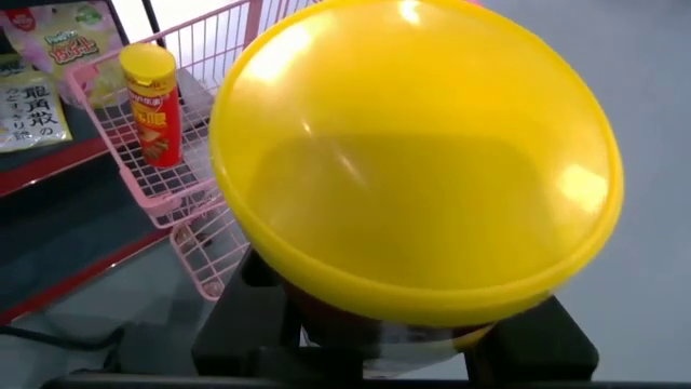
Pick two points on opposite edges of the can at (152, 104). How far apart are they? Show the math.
Actual size ≈ 7.0 cm
Opposite edges: (131, 110), (178, 98)
Size in pixels = sqrt((178 - 131)^2 + (110 - 98)^2) = 49 px
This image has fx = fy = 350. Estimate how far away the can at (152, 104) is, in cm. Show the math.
Distance = focal length * actual size / size in pixels = 350 * 7.0 / 49 = 50.0 cm
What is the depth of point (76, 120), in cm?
74.9
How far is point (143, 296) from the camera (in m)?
1.083
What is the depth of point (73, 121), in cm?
74.7
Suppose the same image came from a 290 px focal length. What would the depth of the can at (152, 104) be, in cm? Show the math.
Distance = focal length * actual size / size in pixels = 290 * 7.0 / 49 = 41.4 cm
